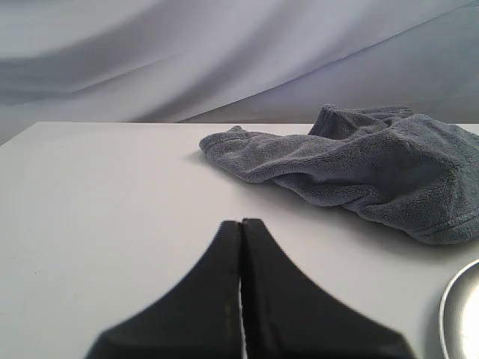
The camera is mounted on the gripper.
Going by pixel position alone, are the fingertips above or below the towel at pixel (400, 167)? below
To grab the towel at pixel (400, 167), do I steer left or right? right
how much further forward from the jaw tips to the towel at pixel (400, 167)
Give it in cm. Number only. 27.0
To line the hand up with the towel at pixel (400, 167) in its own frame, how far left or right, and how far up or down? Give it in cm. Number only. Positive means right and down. (17.2, 7.3)
